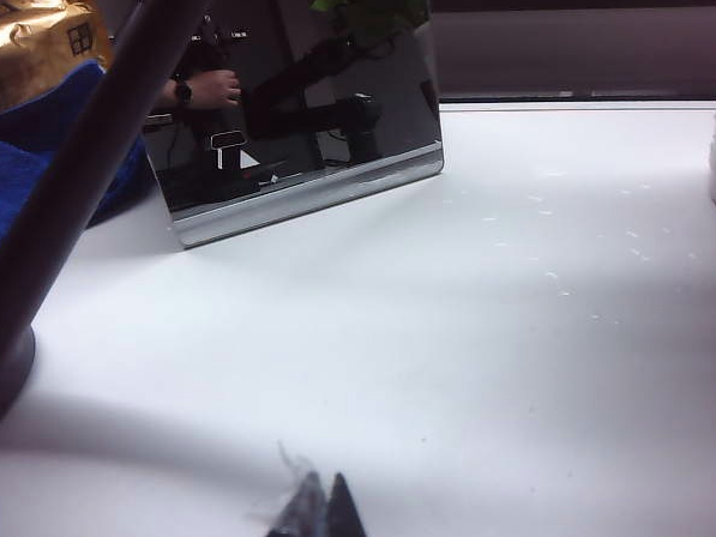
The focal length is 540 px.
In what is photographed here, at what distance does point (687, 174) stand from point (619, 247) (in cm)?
11.3

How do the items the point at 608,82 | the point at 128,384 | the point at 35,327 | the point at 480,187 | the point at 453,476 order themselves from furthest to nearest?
the point at 608,82, the point at 480,187, the point at 35,327, the point at 128,384, the point at 453,476

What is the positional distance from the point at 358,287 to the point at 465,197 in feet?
0.398

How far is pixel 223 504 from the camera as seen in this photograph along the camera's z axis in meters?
0.224

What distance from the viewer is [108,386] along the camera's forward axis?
28.1 centimetres

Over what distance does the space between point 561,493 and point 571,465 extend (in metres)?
0.014

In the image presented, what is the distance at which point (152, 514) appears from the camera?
0.734 feet

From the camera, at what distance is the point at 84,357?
0.980ft

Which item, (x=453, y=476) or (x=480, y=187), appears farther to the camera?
(x=480, y=187)

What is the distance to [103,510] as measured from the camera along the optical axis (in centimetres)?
22.7

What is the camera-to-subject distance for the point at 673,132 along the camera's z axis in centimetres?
44.2

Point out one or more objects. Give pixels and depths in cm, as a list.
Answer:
- dark pole [66,204]: 21.6 cm

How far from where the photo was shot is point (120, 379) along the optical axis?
284mm

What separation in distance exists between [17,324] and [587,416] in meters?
0.255

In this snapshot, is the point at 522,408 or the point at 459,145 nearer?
the point at 522,408

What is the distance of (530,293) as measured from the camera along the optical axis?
12.05 inches

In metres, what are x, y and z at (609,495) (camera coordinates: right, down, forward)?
(0.099, 0.090, 0.211)

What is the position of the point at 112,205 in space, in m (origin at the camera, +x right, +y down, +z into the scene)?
(-0.187, -0.048, 0.424)
